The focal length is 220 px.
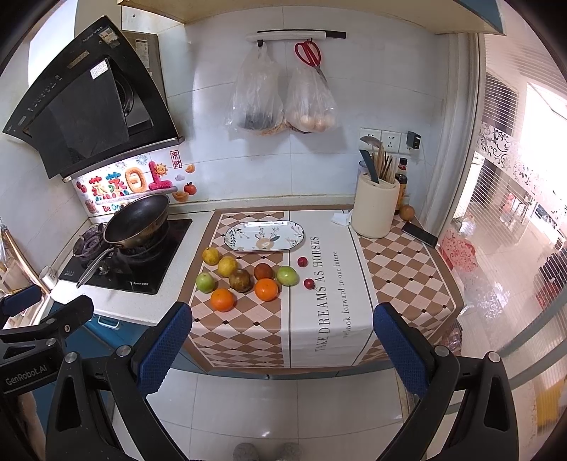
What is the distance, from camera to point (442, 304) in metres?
0.509

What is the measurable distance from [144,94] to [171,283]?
0.627m

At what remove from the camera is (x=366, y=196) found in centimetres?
67.5

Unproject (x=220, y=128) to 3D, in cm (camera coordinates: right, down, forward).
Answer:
(-22.9, -41.6, 71.6)

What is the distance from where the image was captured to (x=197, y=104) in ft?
2.108

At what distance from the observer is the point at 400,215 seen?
824 mm

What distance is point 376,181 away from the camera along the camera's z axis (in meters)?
0.652

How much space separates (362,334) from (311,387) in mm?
745

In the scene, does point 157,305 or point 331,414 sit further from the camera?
point 331,414

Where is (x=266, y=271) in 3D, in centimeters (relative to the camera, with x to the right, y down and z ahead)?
(-4.4, 8.4, 60.7)

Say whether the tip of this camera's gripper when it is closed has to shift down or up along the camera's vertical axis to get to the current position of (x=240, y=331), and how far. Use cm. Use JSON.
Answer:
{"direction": "down", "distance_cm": 19.6}

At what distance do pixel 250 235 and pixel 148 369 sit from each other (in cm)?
72.9

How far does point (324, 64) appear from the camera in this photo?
0.544 meters

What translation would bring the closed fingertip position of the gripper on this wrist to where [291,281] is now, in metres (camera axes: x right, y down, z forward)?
(0.025, 0.076, 0.471)

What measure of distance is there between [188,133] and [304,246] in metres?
0.616

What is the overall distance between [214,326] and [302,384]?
817 millimetres

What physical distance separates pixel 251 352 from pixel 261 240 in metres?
0.375

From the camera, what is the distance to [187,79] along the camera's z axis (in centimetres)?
56.8

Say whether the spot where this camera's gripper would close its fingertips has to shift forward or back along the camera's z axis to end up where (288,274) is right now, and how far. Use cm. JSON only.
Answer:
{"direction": "forward", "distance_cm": 47.1}

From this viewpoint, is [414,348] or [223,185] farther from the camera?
[223,185]

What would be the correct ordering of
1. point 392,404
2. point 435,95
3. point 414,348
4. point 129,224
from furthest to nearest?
point 392,404 > point 129,224 > point 435,95 > point 414,348

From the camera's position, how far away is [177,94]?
605 mm

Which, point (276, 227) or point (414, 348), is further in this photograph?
point (276, 227)

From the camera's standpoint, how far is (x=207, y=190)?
2.947 feet

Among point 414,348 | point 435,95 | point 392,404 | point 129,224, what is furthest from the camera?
point 392,404

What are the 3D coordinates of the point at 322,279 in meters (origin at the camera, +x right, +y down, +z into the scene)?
(0.119, 0.113, 0.628)

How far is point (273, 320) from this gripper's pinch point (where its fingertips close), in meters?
0.441
